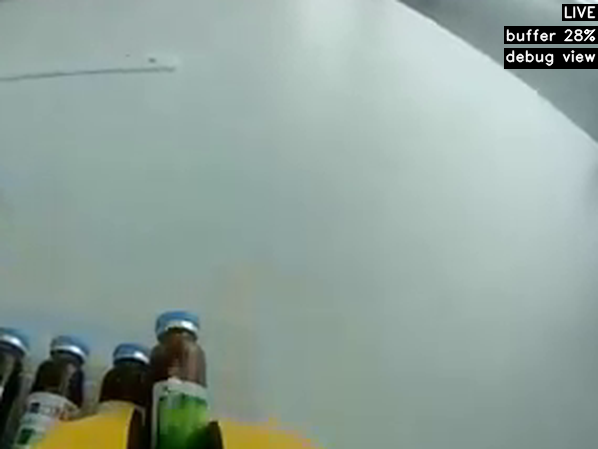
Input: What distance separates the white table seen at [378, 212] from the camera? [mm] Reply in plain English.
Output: Somewhere near 249 millimetres.
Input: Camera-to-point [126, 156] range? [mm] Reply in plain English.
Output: Maybe 267 millimetres.
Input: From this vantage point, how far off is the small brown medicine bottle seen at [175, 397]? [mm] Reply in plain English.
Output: Around 106 millimetres.
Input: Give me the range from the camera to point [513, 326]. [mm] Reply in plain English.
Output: 193 millimetres.
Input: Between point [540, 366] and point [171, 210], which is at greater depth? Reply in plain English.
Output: Point [171, 210] is the more distant one.
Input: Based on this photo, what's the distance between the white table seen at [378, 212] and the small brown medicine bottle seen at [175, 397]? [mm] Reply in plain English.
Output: Somewhere around 170 millimetres.
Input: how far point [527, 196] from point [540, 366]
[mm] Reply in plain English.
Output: It comes to 149 millimetres.
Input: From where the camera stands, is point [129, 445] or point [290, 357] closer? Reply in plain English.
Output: Point [129, 445] is in front.
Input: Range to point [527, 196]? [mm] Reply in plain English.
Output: Somewhere near 288 millimetres.
